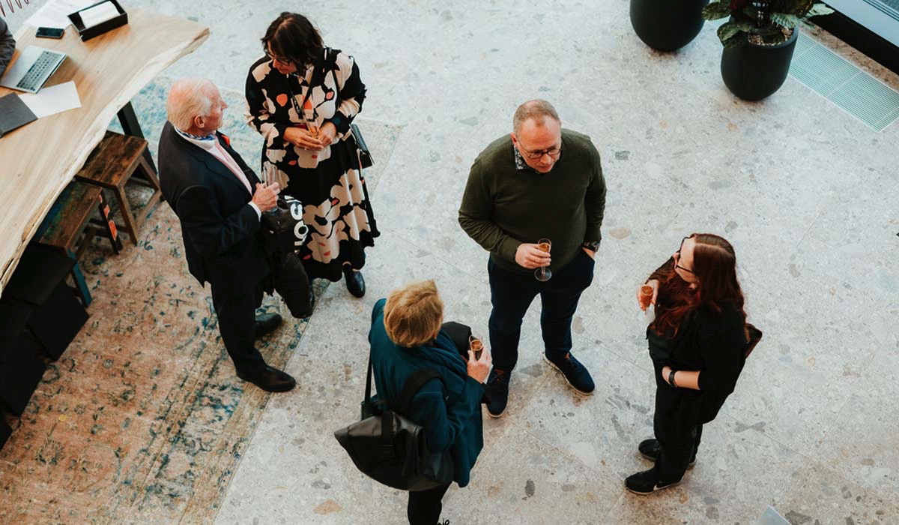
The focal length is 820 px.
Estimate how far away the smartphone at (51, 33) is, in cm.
458.2
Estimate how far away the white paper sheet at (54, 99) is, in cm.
425.0
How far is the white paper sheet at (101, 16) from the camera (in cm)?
464.8
